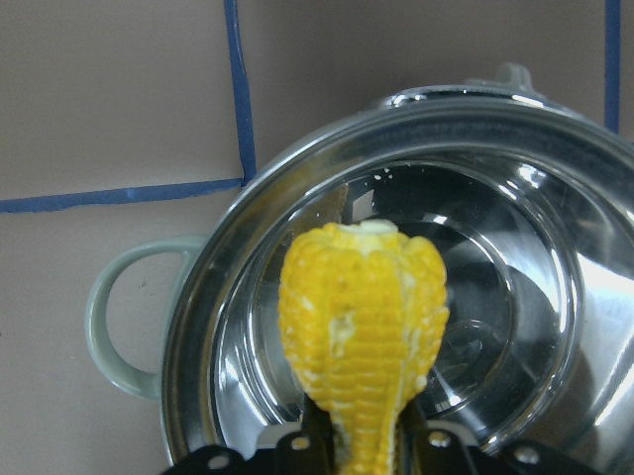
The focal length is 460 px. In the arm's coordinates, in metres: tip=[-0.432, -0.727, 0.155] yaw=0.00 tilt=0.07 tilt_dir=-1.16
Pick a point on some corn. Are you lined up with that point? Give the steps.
Corn: at (364, 314)
Where the gripper would land: (355, 403)
Error right in the picture ≈ 0.001 m
Error up in the picture ≈ 0.040 m
Picture right, in the arm's axes = (cos(yaw), sin(yaw)) = (cos(0.00), sin(0.00)) = (1.000, 0.000)
Picture up, in the arm's axes = (-sin(yaw), cos(yaw)) = (0.000, 1.000)
Move = error right × picture right + error up × picture up = 0.001 × (1.000, 0.000) + 0.040 × (0.000, 1.000) = (0.001, 0.040) m
Target = tip + move = (-0.432, -0.727) + (0.001, 0.040) = (-0.431, -0.687) m
Distance to move = √(0.001² + 0.040²) = 0.040 m
Lined up (within 0.02 m)? 0.040 ≥ 0.02, so no
